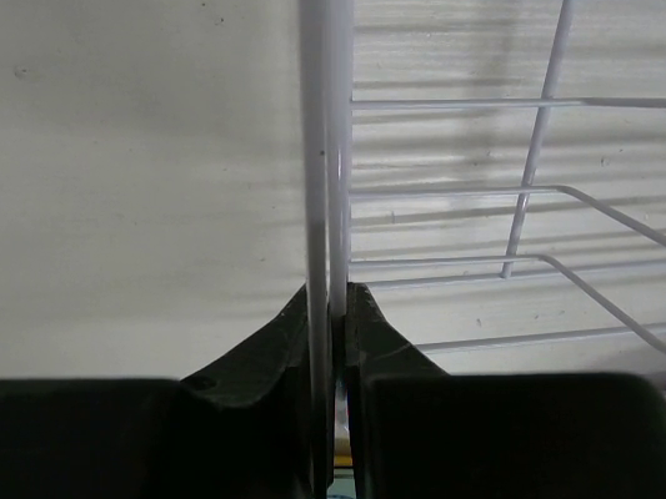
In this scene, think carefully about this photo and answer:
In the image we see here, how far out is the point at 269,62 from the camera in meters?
0.15

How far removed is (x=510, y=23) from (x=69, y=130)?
0.15 meters

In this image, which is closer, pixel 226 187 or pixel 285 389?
pixel 285 389

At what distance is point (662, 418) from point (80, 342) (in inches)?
9.06

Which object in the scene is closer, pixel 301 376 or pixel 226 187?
pixel 301 376

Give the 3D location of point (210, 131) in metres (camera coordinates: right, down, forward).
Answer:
(-0.041, -0.040, 0.166)

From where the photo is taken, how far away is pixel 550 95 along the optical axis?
170 mm

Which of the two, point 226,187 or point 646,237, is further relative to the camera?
point 646,237

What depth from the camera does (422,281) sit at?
216mm

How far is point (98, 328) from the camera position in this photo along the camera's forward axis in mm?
214

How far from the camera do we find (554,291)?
9.03 inches

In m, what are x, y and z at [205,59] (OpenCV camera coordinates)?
(-0.040, -0.059, 0.152)

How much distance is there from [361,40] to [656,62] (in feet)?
0.35

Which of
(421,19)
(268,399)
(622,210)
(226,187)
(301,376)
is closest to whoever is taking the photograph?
(268,399)

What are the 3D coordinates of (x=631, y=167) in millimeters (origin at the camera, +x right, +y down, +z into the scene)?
(121, -33, 191)

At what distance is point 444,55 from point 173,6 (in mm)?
85

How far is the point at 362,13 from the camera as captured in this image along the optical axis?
148 millimetres

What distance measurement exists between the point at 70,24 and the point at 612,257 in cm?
23.1

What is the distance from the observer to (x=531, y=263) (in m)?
0.22

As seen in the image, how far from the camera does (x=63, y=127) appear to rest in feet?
0.53

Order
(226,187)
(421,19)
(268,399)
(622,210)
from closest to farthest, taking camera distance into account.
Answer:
1. (268,399)
2. (421,19)
3. (226,187)
4. (622,210)

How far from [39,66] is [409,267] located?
0.15 meters

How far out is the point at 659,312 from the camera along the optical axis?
24.8cm
